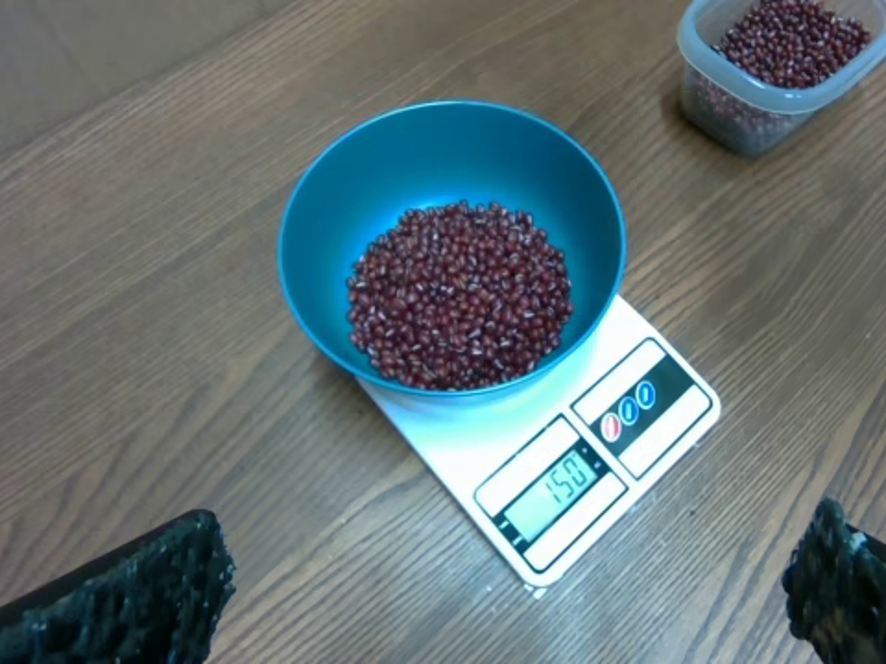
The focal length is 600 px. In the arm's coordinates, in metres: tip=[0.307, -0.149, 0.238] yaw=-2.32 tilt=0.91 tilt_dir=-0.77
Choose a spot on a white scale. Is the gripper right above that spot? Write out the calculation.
White scale: pixel (549, 452)
Spot straight below the gripper: (507, 603)
Gap right in the image ~ 0.022 m
Gap up in the image ~ 0.076 m
Image right, in the arm's axes = (cos(yaw), sin(yaw)) = (cos(-2.32), sin(-2.32)) = (-0.681, -0.732)
Image up, in the arm's axes = (-sin(yaw), cos(yaw)) = (0.732, -0.681)
Move = gap right * image right + gap up * image up = 0.022 * (-0.681, -0.732) + 0.076 * (0.732, -0.681) = (0.041, -0.068) m
New position = tip + move = (0.307, -0.149) + (0.041, -0.068) = (0.348, -0.217) m
Length of the move = sqrt(0.041**2 + (-0.068)**2) = 0.079 m
Lined up (within 0.02 m)? 0.079 >= 0.02, so no
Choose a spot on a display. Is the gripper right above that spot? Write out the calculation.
Display: pixel (558, 489)
Spot straight below the gripper: (507, 603)
Gap right in the image ~ 0.027 m
Gap up in the image ~ 0.056 m
Image right, in the arm's axes = (cos(yaw), sin(yaw)) = (cos(-2.32), sin(-2.32)) = (-0.681, -0.732)
Image up, in the arm's axes = (-sin(yaw), cos(yaw)) = (0.732, -0.681)
Move = gap right * image right + gap up * image up = 0.027 * (-0.681, -0.732) + 0.056 * (0.732, -0.681) = (0.023, -0.058) m
New position = tip + move = (0.307, -0.149) + (0.023, -0.058) = (0.330, -0.207) m
Length of the move = sqrt(0.023**2 + (-0.058)**2) = 0.062 m
Lined up (within 0.02 m)? 0.062 >= 0.02, so no
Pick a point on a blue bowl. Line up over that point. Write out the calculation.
Blue bowl: pixel (438, 154)
Spot straight below the gripper: (507, 603)
Gap right in the image ~ -0.045 m
Gap up in the image ~ 0.236 m
Image right, in the arm's axes = (cos(yaw), sin(yaw)) = (cos(-2.32), sin(-2.32)) = (-0.681, -0.732)
Image up, in the arm's axes = (-sin(yaw), cos(yaw)) = (0.732, -0.681)
Move = gap right * image right + gap up * image up = -0.045 * (-0.681, -0.732) + 0.236 * (0.732, -0.681) = (0.203, -0.128) m
New position = tip + move = (0.307, -0.149) + (0.203, -0.128) = (0.510, -0.277) m
Length of the move = sqrt(0.203**2 + (-0.128)**2) = 0.240 m
Lined up already (within 0.02 m)? 0.240 >= 0.02, so no
